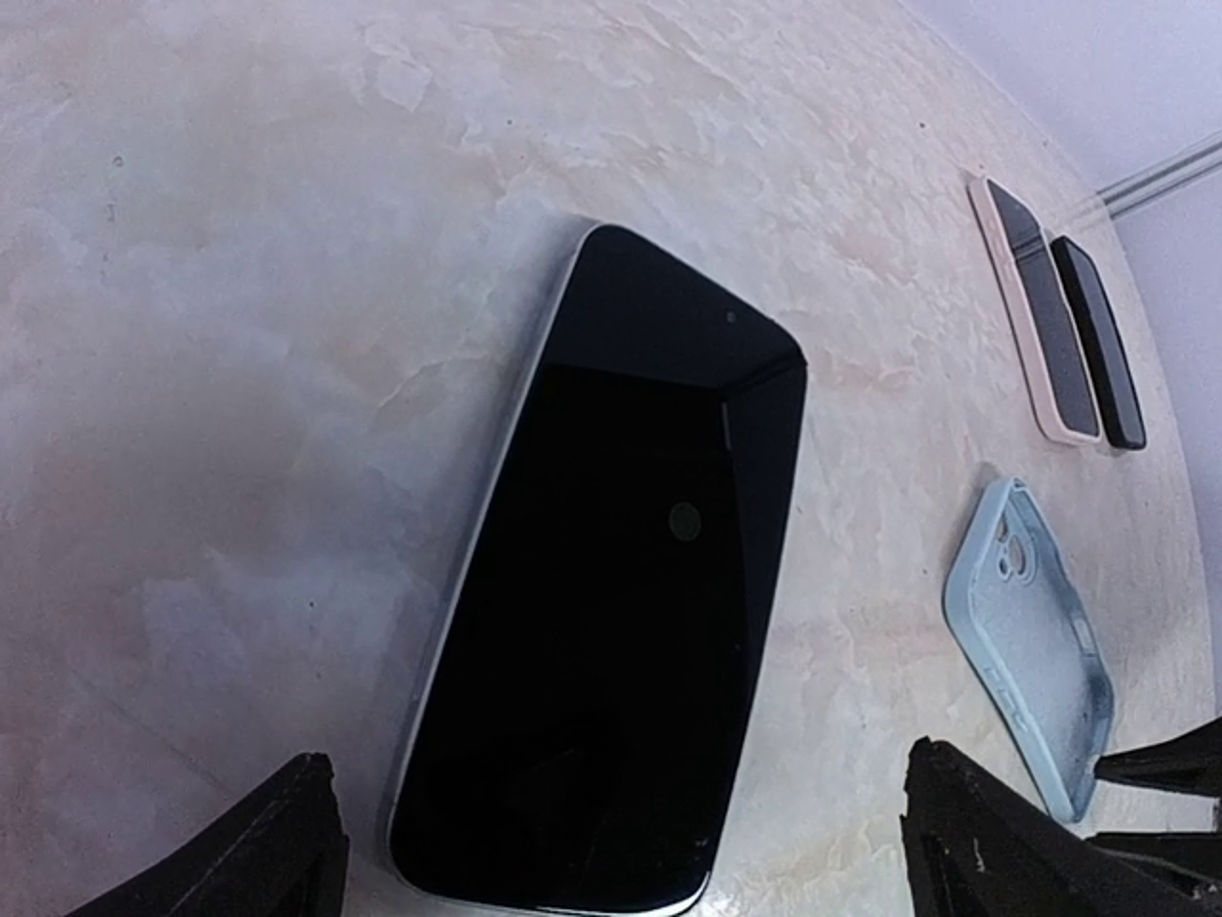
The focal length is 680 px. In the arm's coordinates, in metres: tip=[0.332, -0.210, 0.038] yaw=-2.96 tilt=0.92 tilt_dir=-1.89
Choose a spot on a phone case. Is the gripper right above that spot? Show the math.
Phone case: pixel (1032, 640)
Going straight down, the gripper lands at: (551, 775)
Error right in the image ≈ 0.206 m
Error up in the image ≈ 0.017 m
Image right, in the arm's axes = (cos(yaw), sin(yaw)) = (cos(-2.96), sin(-2.96)) = (-0.984, -0.181)
Image up, in the arm's axes = (-sin(yaw), cos(yaw)) = (0.181, -0.984)
Move = error right * image right + error up * image up = 0.206 * (-0.984, -0.181) + 0.017 * (0.181, -0.984) = (-0.200, -0.054) m
New position = tip + move = (0.332, -0.210) + (-0.200, -0.054) = (0.132, -0.264) m
Distance to move = sqrt((-0.200)^2 + (-0.054)^2) = 0.207 m
Lined up (within 0.02 m)? 0.207 >= 0.02, so no
